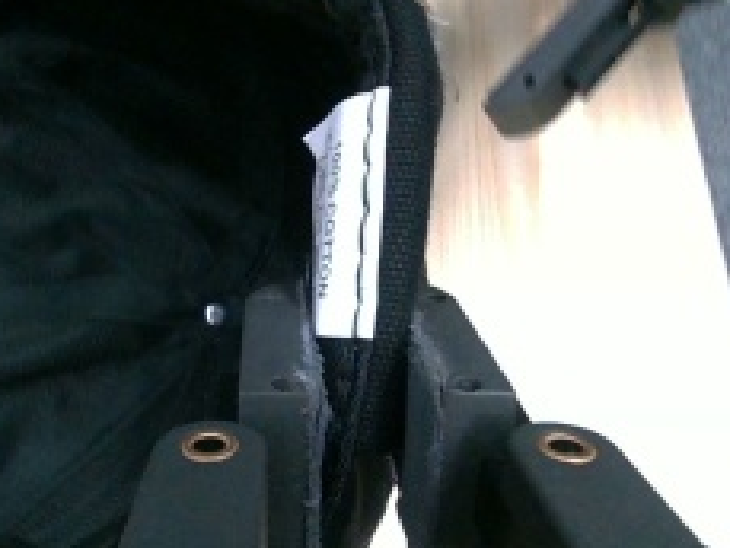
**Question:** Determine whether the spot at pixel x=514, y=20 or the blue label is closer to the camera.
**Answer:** Blue label not visible.

